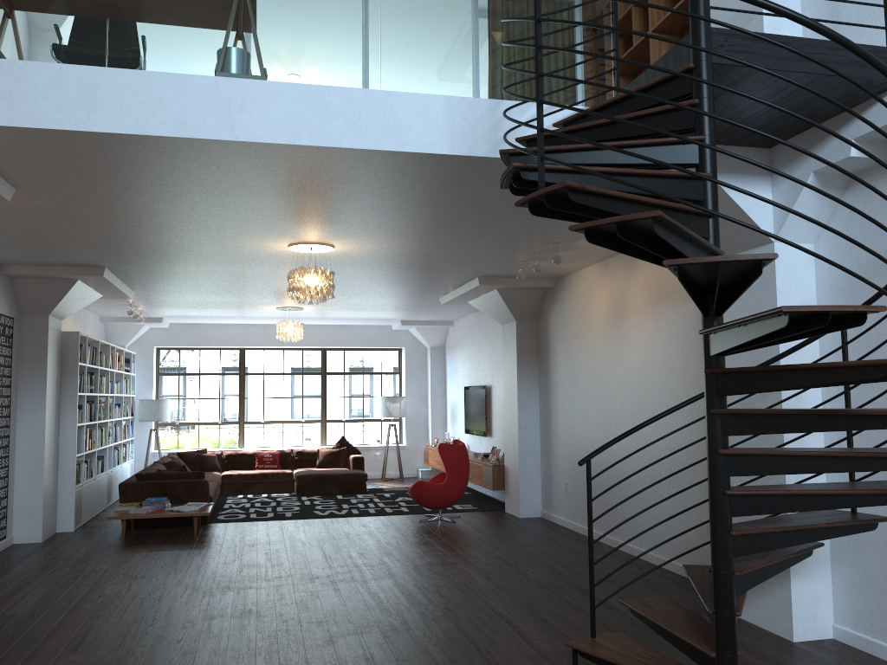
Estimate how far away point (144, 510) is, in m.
8.92
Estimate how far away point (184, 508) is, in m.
9.01
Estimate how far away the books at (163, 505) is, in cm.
934.8
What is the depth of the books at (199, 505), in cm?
939.6
